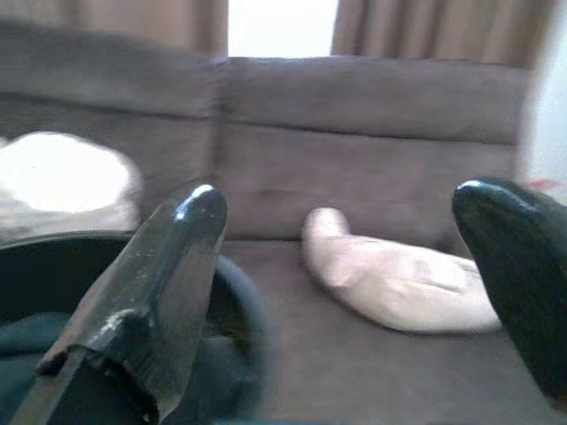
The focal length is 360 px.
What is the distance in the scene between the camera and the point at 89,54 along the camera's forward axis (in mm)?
923

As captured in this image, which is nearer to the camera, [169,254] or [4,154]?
[169,254]

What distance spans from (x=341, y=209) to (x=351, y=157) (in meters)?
0.142

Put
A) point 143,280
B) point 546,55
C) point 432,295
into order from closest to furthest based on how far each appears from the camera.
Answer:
point 143,280
point 432,295
point 546,55

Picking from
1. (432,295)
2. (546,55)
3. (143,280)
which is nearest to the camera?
(143,280)

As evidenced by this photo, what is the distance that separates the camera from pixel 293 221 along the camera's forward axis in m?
0.932

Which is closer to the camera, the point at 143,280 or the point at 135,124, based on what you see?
the point at 143,280

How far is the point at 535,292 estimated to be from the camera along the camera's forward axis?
72 mm

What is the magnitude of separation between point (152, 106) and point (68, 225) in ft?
1.250

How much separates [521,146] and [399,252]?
1.854 ft

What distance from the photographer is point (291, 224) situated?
931 millimetres

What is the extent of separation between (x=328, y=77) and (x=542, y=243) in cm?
94.9

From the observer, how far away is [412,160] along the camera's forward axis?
955mm

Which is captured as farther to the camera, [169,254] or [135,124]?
[135,124]

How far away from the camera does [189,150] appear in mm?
944

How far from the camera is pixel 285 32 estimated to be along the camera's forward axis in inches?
41.16

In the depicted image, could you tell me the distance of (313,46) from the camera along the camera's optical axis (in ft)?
3.441

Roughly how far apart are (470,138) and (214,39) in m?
0.764

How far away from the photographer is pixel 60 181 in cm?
72.6

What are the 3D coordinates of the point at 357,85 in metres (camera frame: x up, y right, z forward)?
(0.321, 0.192, 0.943)

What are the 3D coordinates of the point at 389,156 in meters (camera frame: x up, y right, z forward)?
(0.137, 0.279, 0.954)

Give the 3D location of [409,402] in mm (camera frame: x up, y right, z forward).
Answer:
(-317, 204, 582)

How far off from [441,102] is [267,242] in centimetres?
58.2
